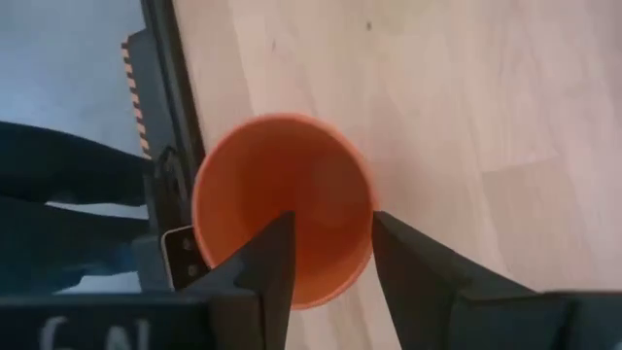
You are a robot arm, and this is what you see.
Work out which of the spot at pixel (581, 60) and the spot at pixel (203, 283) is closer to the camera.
spot at pixel (203, 283)

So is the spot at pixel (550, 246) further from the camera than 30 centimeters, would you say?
No

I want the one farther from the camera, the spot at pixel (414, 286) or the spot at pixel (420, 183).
spot at pixel (420, 183)

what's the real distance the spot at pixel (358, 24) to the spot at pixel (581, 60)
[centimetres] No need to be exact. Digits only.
13

